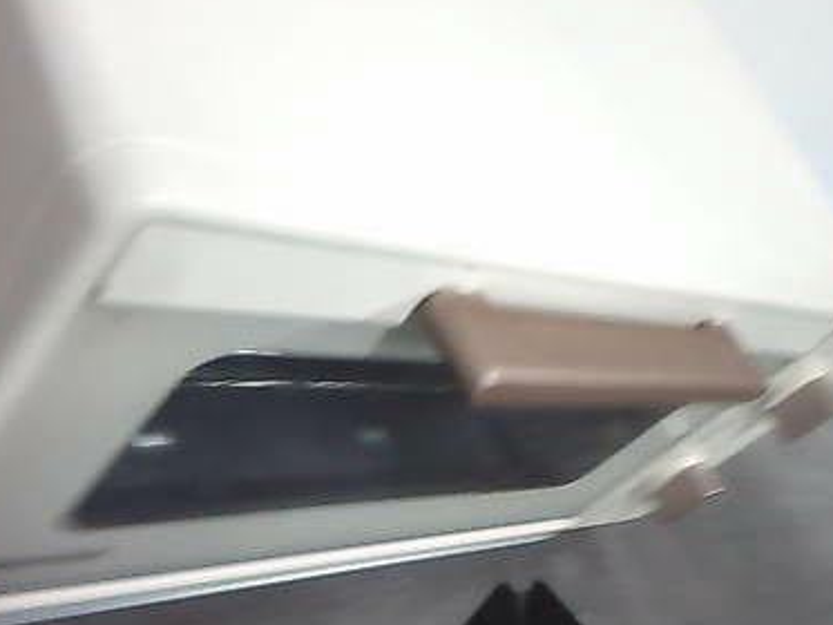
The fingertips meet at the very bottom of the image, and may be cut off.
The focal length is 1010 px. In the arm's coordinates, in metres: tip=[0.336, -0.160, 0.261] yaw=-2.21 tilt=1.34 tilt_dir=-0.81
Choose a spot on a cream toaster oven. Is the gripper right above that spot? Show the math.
Cream toaster oven: at (286, 215)
Spot straight below the gripper: below the picture
Gap right in the picture ≈ -0.040 m
Gap up in the picture ≈ 0.091 m
Picture right, in the arm's axes = (cos(yaw), sin(yaw)) = (cos(-2.21), sin(-2.21)) = (-0.597, -0.803)
Picture up, in the arm's axes = (-sin(yaw), cos(yaw)) = (0.803, -0.597)
Move = gap right × picture right + gap up × picture up = -0.040 × (-0.597, -0.803) + 0.091 × (0.803, -0.597) = (0.097, -0.022) m
Target = tip + move = (0.336, -0.160) + (0.097, -0.022) = (0.433, -0.182) m
Distance to move = √(0.097² + (-0.022)²) = 0.099 m
Lined up (within 0.02 m)? 0.099 ≥ 0.02, so no
